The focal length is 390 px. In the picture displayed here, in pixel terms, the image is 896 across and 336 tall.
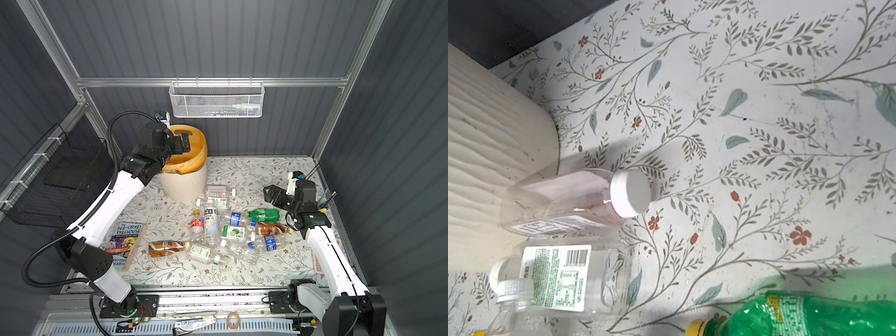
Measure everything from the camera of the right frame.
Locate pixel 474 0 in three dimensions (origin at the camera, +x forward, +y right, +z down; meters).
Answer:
(0.565, -0.290, -0.230)

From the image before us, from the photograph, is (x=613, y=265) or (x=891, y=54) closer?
(x=891, y=54)

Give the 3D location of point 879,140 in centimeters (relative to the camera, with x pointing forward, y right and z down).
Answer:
(28.1, 15.4, -2.0)

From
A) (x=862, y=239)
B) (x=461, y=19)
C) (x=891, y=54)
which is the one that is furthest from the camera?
(x=461, y=19)

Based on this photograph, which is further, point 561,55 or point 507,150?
point 561,55

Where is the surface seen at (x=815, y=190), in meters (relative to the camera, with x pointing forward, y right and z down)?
(0.296, 0.111, 0.016)

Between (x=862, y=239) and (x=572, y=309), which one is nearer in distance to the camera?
(x=862, y=239)

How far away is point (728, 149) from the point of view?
351 mm

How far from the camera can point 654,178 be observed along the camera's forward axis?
1.277ft

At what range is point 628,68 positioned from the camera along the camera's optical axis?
466 mm

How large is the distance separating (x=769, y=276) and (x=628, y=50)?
0.310 m

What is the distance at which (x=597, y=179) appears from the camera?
35.5cm

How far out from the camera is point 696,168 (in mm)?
365

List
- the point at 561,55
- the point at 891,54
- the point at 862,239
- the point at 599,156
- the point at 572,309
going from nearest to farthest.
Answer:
1. the point at 862,239
2. the point at 891,54
3. the point at 572,309
4. the point at 599,156
5. the point at 561,55

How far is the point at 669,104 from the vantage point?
0.410 meters

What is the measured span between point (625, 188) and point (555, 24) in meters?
0.381

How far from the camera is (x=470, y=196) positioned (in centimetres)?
38.6

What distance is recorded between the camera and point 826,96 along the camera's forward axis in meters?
0.314

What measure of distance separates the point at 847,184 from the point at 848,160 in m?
0.017

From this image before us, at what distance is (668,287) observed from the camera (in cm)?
34.2

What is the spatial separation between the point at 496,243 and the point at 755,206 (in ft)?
0.943

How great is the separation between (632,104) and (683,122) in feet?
0.258

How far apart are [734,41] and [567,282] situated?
0.269 metres
